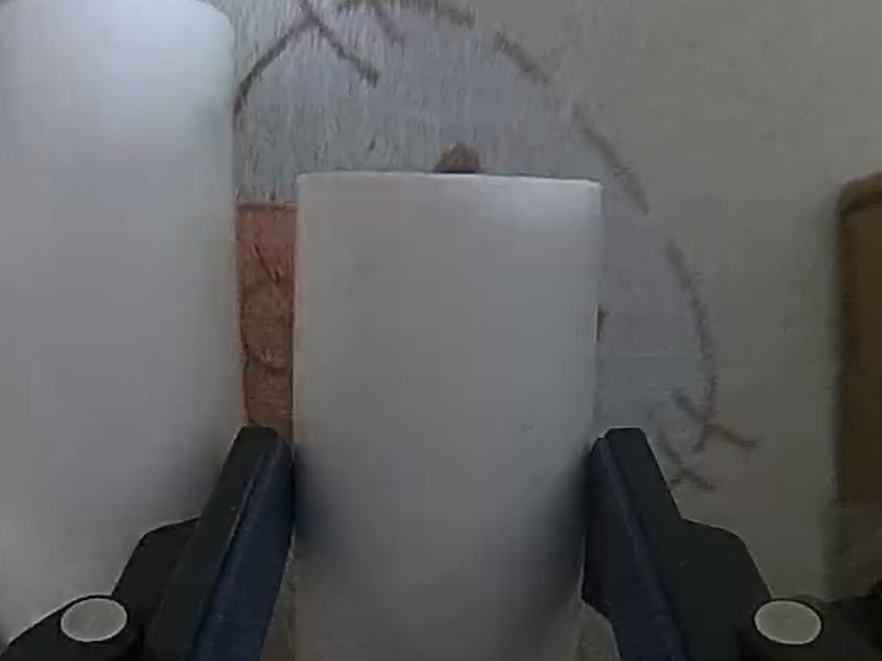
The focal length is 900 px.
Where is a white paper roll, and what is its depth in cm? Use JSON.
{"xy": [443, 297], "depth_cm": 10.6}
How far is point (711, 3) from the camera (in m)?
0.229
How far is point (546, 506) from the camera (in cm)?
11.4
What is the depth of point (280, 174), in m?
0.173
